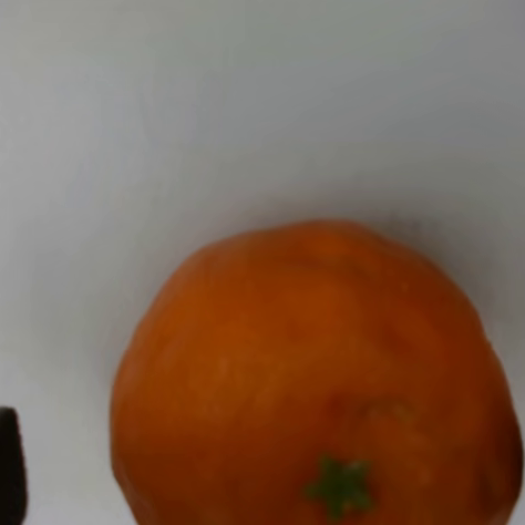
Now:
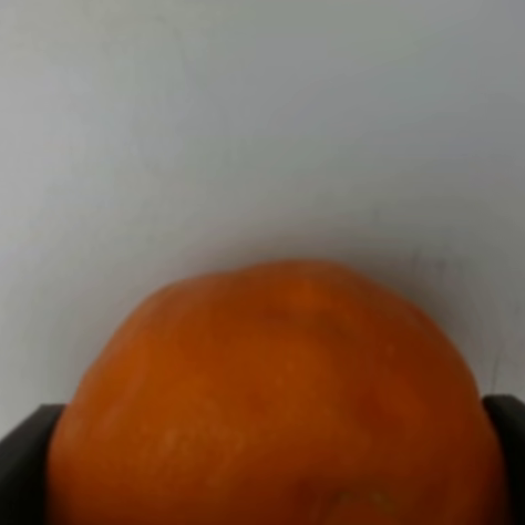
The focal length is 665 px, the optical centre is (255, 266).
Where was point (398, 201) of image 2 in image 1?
[371, 170]
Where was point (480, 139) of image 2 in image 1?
[445, 113]
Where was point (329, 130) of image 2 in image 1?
[308, 106]
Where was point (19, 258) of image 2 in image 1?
[30, 224]
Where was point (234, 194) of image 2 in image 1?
[222, 165]
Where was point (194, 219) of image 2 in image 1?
[187, 189]
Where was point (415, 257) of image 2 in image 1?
[388, 222]
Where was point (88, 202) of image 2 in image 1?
[91, 173]
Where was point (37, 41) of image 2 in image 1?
[44, 28]
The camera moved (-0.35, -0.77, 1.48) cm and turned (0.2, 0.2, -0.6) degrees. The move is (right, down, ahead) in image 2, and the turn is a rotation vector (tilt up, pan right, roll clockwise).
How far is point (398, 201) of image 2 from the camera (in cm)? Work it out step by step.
Match in image 1: (371, 170)
Lens distortion: small
With the camera's turn undone = (371, 170) rotated by (-0.2, -0.2, 0.6) degrees = (370, 174)
Shift in x = 370 - 398 = -28 px
Pixels from centre = 370 - 255 = 115 px
Depth = (focal length * move right - pixels from centre * move ahead) / shift = (665 * (-0.35) - 115 * 1.48) / (-28) = (-232.75 - 170.2) / (-28) = -402.95 / (-28) = 14.4 cm
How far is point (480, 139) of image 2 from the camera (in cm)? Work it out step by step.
Match in image 1: (445, 113)
Lens distortion: small
With the camera's turn undone = (445, 113) rotated by (-0.2, -0.2, 0.6) degrees = (444, 118)
Shift in x = 444 - 480 = -36 px
Pixels from centre = 444 - 255 = 189 px
Depth = (focal length * move right - pixels from centre * move ahead) / shift = (665 * (-0.35) - 189 * 1.48) / (-36) = (-232.75 - 279.72) / (-36) = -512.47 / (-36) = 14.2 cm
